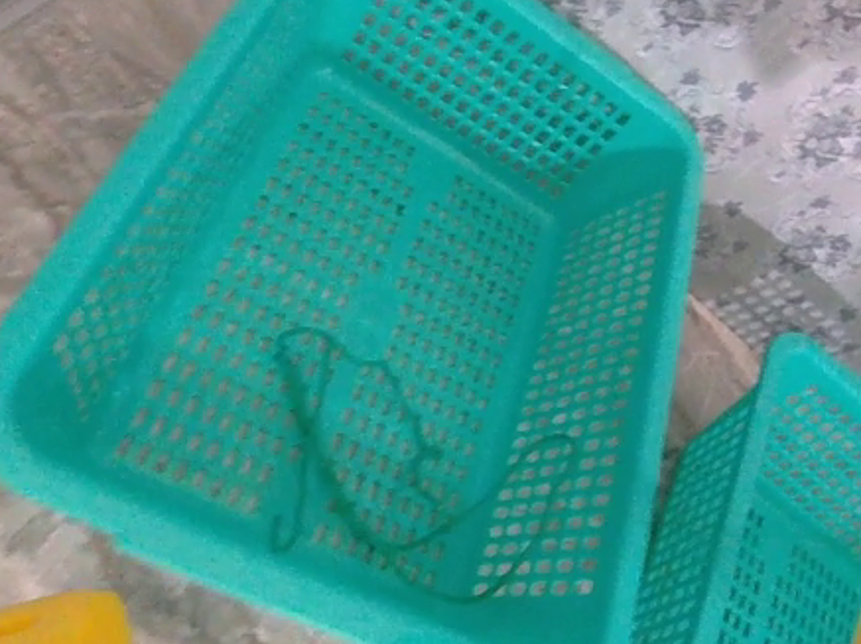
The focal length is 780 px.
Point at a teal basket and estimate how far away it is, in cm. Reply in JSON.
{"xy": [341, 353], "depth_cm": 41.7}
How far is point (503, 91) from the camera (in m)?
0.47
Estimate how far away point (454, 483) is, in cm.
42.3
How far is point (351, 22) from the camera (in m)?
0.46
